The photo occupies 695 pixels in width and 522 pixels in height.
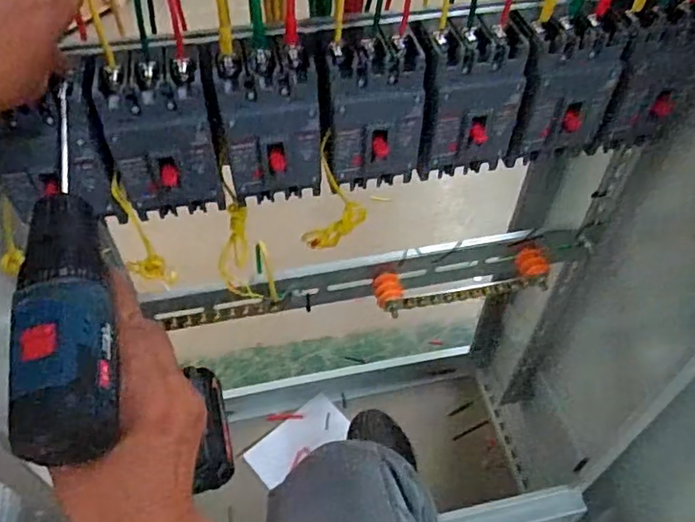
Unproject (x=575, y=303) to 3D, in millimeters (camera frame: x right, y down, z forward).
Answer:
(350, 64, 912)

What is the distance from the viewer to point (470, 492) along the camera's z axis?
120.9cm

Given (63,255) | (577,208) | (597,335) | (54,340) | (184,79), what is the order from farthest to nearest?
(597,335) > (577,208) > (184,79) > (63,255) > (54,340)

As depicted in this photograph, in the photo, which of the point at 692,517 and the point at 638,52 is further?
the point at 692,517

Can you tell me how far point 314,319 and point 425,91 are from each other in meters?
0.936

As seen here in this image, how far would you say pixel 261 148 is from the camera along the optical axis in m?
0.466

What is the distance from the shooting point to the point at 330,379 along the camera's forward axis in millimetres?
1267

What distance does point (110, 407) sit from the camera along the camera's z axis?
30.5cm

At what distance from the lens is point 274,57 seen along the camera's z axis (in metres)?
0.445

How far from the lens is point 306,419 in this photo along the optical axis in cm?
122.8

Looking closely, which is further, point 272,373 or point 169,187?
point 272,373

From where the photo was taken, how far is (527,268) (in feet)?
2.450

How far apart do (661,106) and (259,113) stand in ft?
1.170

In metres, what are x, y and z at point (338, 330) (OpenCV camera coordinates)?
(-0.021, 0.159, 1.362)

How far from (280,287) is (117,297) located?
37.9 cm

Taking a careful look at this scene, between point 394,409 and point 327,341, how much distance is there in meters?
0.213

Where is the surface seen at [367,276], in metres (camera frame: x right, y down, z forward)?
(0.025, 0.019, 0.746)

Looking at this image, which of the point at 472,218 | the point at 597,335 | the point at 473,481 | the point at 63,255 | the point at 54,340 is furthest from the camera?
the point at 472,218

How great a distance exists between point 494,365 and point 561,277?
1.515 feet

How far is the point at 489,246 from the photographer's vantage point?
0.757 meters

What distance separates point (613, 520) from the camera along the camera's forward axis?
1034 mm

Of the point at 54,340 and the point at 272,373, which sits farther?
the point at 272,373

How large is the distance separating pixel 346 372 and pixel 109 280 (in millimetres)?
965
